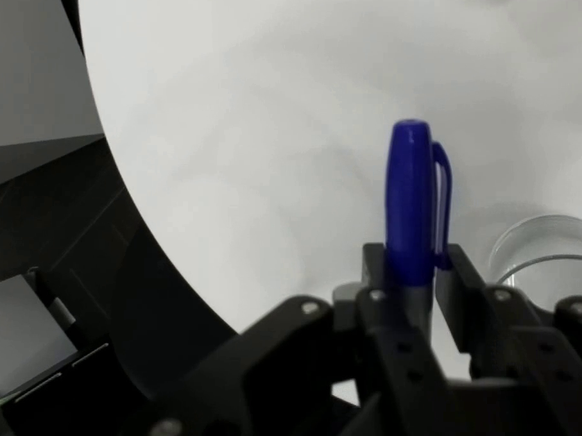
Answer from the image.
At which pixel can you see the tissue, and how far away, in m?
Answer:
Not in view
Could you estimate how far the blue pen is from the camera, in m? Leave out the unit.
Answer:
0.150
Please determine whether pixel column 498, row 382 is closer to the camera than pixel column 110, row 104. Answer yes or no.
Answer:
Yes
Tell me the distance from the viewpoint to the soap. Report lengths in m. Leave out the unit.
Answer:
Not in frame
